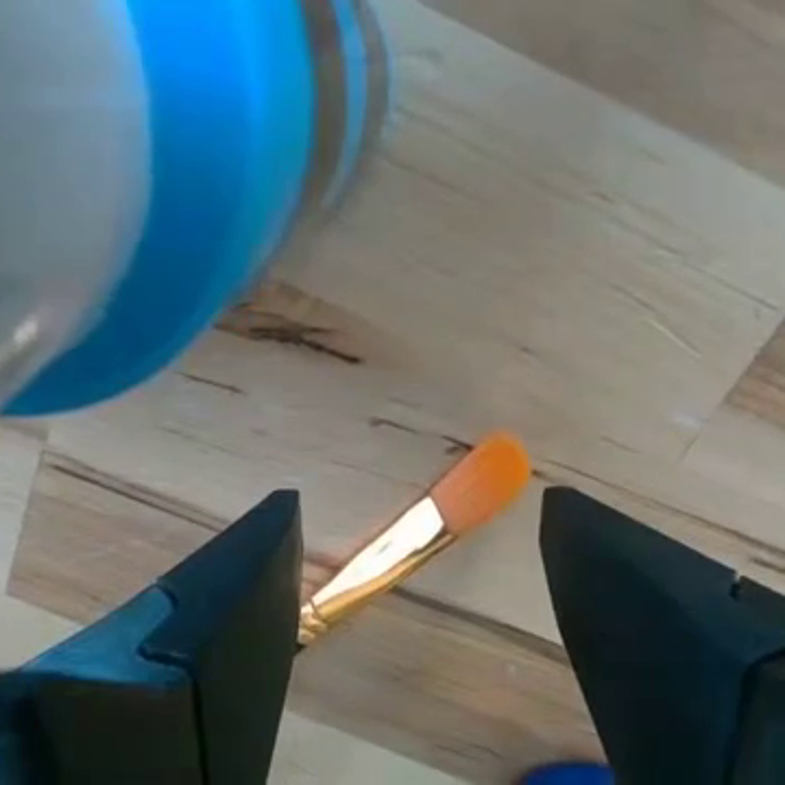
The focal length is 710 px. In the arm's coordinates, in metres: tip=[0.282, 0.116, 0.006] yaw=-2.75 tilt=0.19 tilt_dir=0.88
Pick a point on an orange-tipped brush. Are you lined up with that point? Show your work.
Orange-tipped brush: at (445, 506)
Spot straight below the gripper: (442, 463)
Offset right in the picture ~ 0.001 m
Offset up in the picture ~ -0.008 m
Picture right, in the arm's axes = (cos(yaw), sin(yaw)) = (cos(-2.75), sin(-2.75)) = (-0.924, -0.382)
Picture up, in the arm's axes = (-sin(yaw), cos(yaw)) = (0.382, -0.924)
Move = offset right * picture right + offset up * picture up = 0.001 * (-0.924, -0.382) + (-0.008) * (0.382, -0.924) = (-0.004, 0.007) m
Goal = tip + move = (0.282, 0.116) + (-0.004, 0.007) = (0.278, 0.123) m
Length of the move = sqrt((-0.004)**2 + 0.007**2) = 0.008 m
Lined up (within 0.02 m)? 0.008 < 0.02, so yes
